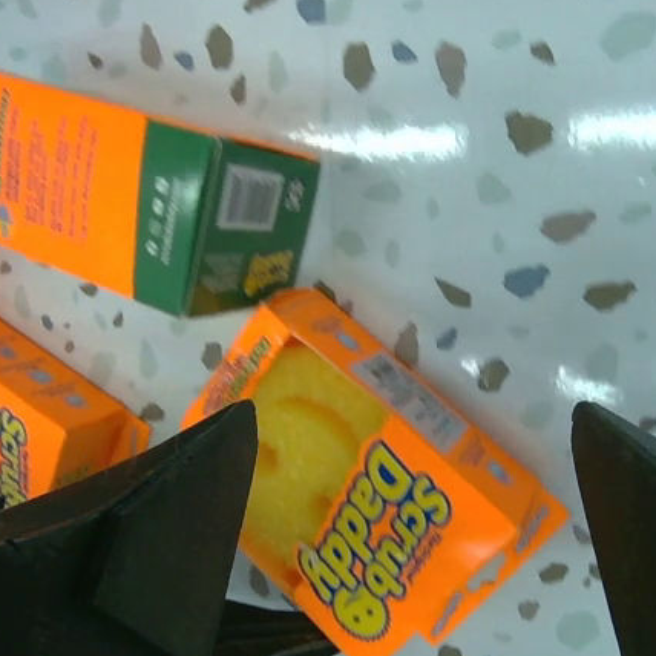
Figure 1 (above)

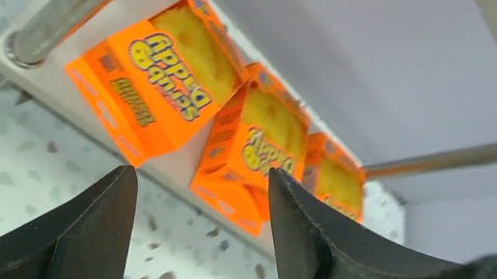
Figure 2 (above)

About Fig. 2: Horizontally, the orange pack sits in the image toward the left.
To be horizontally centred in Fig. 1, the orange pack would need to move left.
